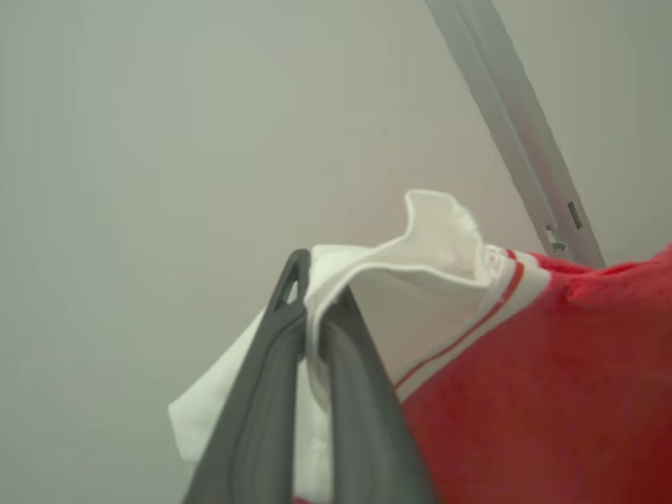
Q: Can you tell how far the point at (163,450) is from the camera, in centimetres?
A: Approximately 31.3 centimetres
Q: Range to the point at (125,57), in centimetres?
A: Approximately 28.6 centimetres
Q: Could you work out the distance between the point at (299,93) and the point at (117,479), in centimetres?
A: Approximately 41.2 centimetres
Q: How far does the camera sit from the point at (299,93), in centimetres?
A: Approximately 32.0 centimetres
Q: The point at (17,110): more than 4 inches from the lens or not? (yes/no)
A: Yes
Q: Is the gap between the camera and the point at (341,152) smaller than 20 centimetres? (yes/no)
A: No
